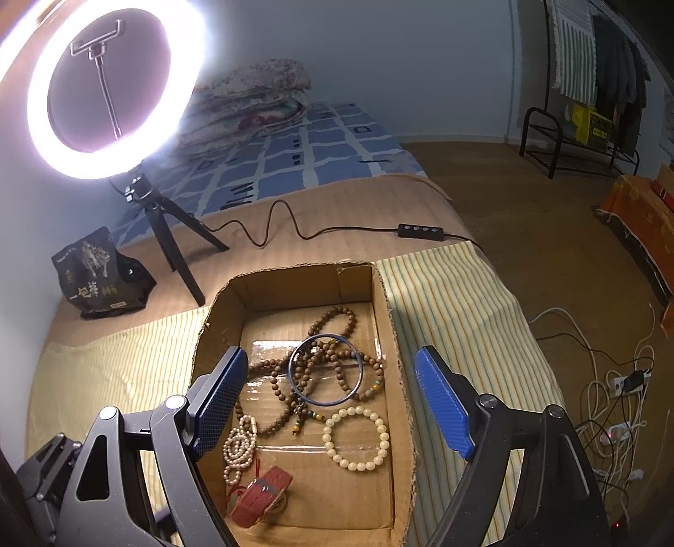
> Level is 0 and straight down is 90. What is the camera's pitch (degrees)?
45°
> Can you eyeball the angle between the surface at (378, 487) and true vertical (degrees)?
87°
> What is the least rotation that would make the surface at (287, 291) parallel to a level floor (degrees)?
84°
